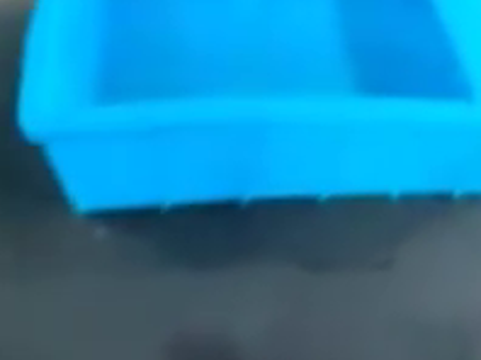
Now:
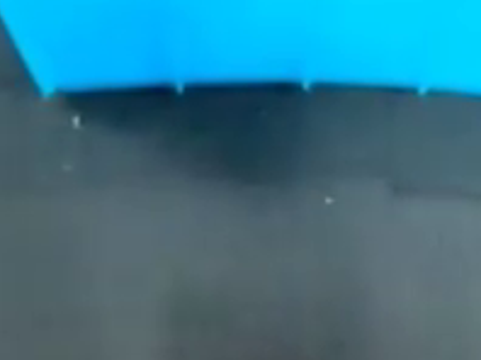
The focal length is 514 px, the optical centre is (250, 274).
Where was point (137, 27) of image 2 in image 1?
[139, 176]
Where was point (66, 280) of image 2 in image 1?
[103, 332]
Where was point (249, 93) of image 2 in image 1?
[209, 208]
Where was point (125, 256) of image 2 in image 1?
[138, 316]
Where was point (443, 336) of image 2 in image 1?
[336, 357]
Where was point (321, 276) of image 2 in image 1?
[257, 323]
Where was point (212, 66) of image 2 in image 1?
[185, 194]
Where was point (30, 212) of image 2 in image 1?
[76, 290]
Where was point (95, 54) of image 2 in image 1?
[112, 190]
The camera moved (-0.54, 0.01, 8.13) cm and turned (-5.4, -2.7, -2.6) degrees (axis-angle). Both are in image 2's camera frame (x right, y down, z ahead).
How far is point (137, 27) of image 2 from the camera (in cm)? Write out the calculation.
In image 1: (139, 176)
Lens distortion: too large to triangulate
Estimated depth ≈ 10.8 cm
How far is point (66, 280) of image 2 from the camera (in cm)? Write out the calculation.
In image 1: (103, 332)
Lens distortion: too large to triangulate
Estimated depth ≈ 11.7 cm
